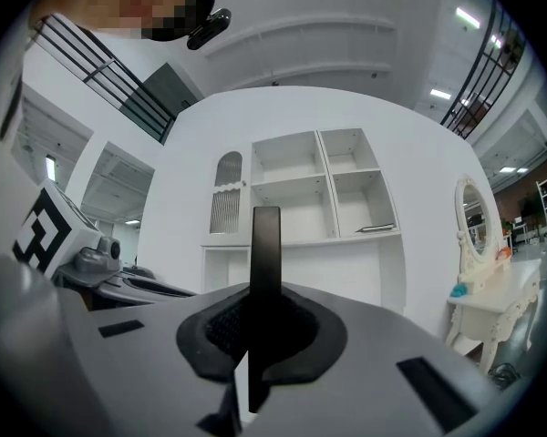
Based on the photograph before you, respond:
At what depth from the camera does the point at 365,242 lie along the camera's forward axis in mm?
729

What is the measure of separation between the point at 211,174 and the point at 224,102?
165.8 centimetres

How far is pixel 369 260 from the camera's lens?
2.290ft

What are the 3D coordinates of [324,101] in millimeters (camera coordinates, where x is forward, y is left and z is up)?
(1124, -542, 1219)

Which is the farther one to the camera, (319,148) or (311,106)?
(311,106)

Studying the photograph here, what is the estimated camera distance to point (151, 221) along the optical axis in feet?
4.069

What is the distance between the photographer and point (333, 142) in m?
0.788

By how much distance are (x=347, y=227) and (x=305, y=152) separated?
57.5 cm

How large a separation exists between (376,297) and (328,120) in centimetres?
140.1

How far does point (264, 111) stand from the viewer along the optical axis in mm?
1263

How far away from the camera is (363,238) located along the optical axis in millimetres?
526

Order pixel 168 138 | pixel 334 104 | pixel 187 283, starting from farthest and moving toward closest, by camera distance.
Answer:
pixel 168 138
pixel 334 104
pixel 187 283

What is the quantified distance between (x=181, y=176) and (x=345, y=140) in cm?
155.1

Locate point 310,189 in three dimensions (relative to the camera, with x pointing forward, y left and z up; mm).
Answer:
(792, -220, 170)

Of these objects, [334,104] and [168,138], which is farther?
[168,138]

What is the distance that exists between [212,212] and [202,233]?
0.129m

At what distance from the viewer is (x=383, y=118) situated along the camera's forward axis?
0.923m

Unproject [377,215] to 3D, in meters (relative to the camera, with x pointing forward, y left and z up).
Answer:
(0.663, -0.579, 0.013)

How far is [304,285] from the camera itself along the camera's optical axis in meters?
0.755

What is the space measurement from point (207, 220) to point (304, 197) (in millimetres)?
614

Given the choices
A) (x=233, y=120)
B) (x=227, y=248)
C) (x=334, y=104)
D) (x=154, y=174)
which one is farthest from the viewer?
(x=154, y=174)

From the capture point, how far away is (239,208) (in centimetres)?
68.4

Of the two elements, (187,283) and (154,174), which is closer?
(187,283)
